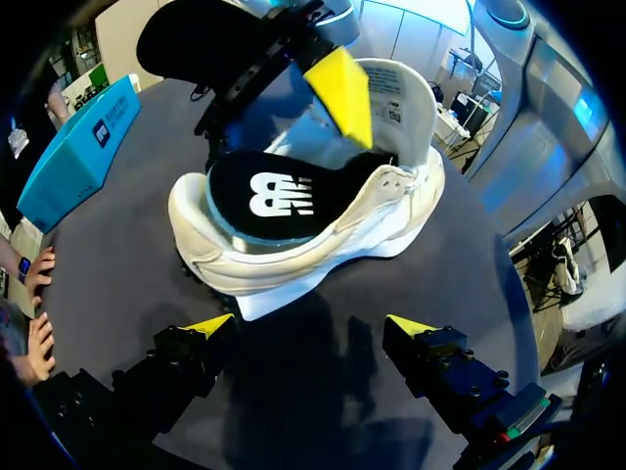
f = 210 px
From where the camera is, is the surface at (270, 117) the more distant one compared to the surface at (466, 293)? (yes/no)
Yes
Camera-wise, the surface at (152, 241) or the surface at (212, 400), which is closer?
The surface at (212, 400)
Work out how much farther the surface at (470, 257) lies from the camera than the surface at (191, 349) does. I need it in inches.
Approximately 6.0 inches
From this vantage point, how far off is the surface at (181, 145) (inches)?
Approximately 10.7 inches
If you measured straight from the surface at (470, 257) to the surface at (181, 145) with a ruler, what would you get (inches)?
Approximately 18.5 inches
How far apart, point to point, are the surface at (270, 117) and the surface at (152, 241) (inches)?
Approximately 10.6 inches
